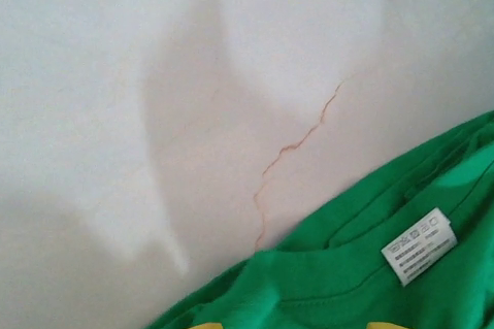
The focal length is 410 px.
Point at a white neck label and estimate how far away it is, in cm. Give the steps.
Position in the image: (419, 247)
Endpoints: (407, 229), (433, 262)
Size in the image = √((433 - 407)² + (262 - 229)²) = 42 px
Actual size ≈ 1.9 cm
Depth = focal length × actual size / size in the image = 410 × 1.9 / 42 = 18.5 cm
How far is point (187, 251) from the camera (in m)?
0.142
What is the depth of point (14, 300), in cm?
11.5
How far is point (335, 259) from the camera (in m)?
0.162
